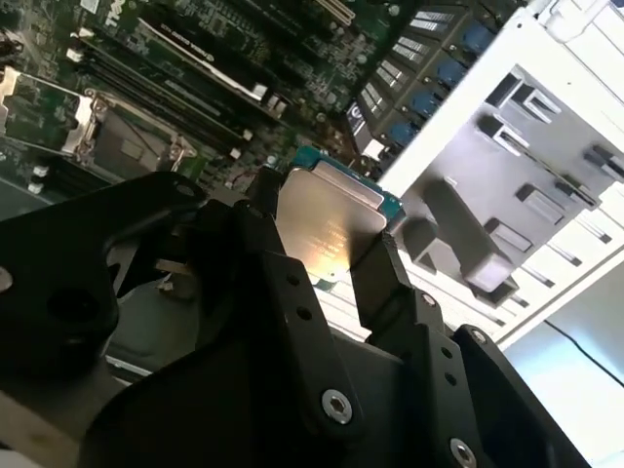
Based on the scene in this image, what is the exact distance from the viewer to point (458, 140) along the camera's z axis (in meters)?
0.37

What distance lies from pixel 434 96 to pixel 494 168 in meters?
0.21

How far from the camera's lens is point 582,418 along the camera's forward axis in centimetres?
64.8

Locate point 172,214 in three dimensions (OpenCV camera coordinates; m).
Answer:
(-0.035, -0.005, 0.095)

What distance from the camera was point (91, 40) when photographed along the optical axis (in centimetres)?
29.6

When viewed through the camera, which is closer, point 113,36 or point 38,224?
point 38,224

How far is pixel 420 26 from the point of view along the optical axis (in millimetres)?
266

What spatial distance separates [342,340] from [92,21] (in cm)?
34.0

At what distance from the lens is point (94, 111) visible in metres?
0.33

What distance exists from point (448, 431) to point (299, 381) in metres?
0.03

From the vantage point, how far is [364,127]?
270mm

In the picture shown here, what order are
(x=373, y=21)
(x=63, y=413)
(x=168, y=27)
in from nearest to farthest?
(x=63, y=413), (x=168, y=27), (x=373, y=21)

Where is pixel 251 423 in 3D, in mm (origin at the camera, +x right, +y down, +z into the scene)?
(-10, 32, 64)

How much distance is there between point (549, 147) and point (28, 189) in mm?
512

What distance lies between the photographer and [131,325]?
13.11 inches

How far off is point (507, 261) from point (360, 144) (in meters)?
0.14

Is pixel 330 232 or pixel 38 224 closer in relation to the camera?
pixel 38 224

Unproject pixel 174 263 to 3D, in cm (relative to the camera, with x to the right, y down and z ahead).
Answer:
(-3.6, 0.8, 10.0)

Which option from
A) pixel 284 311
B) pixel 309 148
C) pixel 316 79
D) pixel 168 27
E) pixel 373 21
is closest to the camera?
pixel 284 311

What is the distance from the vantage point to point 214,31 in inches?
12.05

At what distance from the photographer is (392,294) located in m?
0.13

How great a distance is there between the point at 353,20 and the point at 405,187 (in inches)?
6.53

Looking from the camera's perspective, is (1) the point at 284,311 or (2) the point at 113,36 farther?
(2) the point at 113,36
